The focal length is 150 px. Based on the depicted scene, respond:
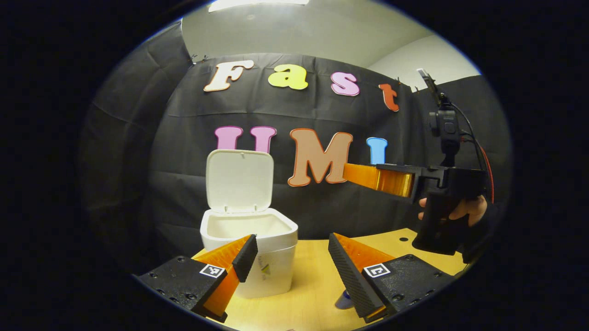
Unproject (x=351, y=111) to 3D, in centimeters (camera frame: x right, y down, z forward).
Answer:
(31.0, -34.5, 70.4)

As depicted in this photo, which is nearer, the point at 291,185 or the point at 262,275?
the point at 262,275

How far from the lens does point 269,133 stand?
0.665m

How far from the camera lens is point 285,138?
67.5 centimetres

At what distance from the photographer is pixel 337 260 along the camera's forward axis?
0.102 metres

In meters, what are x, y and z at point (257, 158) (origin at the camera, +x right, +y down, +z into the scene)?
(-0.104, -0.026, 0.395)

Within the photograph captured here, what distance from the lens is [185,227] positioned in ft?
1.910

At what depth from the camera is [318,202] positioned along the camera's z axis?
28.09 inches

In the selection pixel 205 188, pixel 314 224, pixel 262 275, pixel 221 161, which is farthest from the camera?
pixel 314 224

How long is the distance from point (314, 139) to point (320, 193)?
0.302 m

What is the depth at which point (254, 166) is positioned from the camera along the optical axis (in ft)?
1.295

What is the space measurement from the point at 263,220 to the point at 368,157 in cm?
63.2

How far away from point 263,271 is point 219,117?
0.752m

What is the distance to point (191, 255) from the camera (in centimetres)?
56.7

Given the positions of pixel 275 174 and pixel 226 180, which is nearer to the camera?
pixel 226 180

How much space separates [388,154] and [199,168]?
1030mm

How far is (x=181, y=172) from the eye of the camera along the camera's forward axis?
594mm

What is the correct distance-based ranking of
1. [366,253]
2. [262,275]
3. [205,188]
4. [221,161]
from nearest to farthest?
[366,253] < [262,275] < [221,161] < [205,188]

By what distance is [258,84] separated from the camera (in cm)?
66.9

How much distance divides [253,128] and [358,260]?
0.696m

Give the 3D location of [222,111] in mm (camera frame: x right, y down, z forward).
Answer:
(-377, -328, 642)

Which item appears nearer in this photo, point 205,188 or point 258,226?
point 258,226

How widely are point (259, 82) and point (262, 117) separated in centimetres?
26.0
